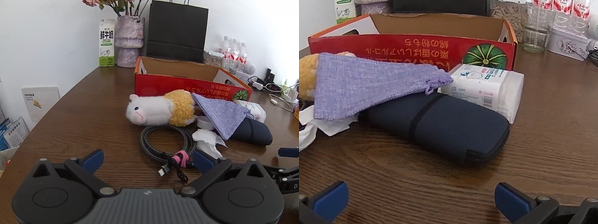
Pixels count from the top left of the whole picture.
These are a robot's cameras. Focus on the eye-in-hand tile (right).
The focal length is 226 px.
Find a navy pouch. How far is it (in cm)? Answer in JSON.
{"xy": [443, 124], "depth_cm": 18.9}
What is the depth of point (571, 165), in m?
0.181
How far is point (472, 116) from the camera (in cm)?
19.4
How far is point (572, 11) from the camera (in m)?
0.463
